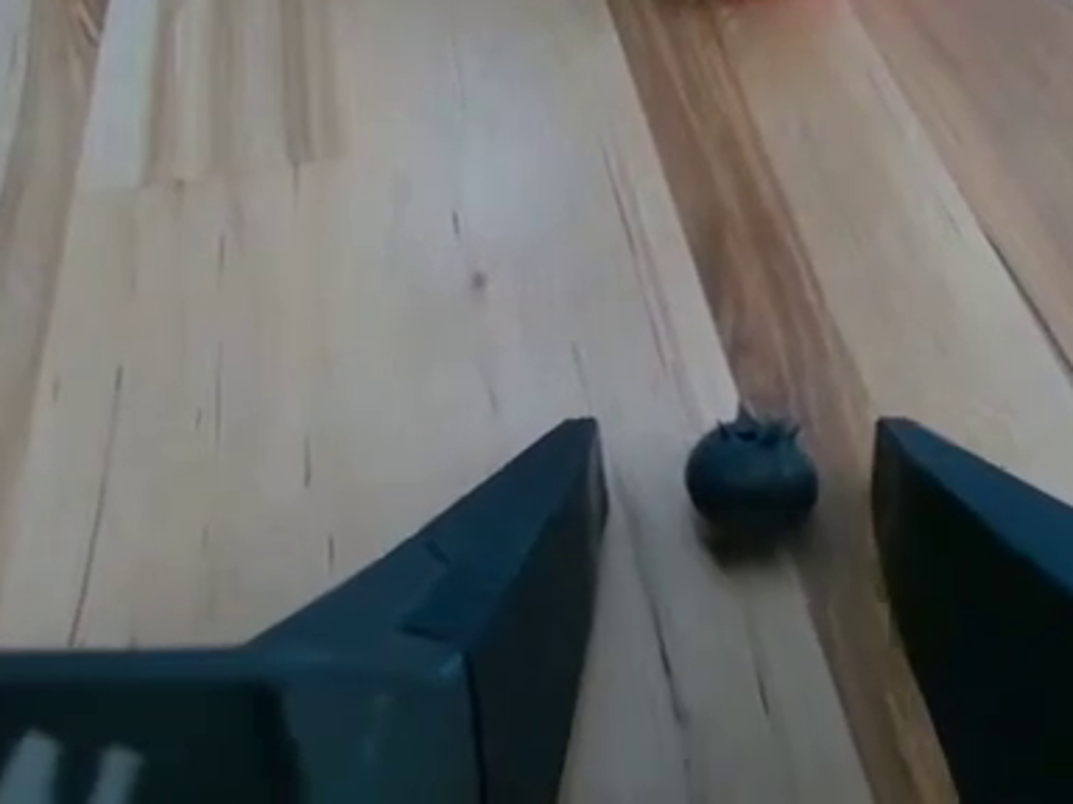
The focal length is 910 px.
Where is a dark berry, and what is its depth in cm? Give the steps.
Pixel: (750, 473)
Edge pixels: (725, 425), (780, 535)
Span in pixels = sqrt((780 - 725)^2 + (535 - 425)^2) = 123 px
Actual span: about 1.5 cm
Depth = focal length * actual span / span in pixels = 910 * 1.5 / 123 = 11.1 cm
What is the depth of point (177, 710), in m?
0.04
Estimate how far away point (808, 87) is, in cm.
15.3
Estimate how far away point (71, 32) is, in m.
0.16
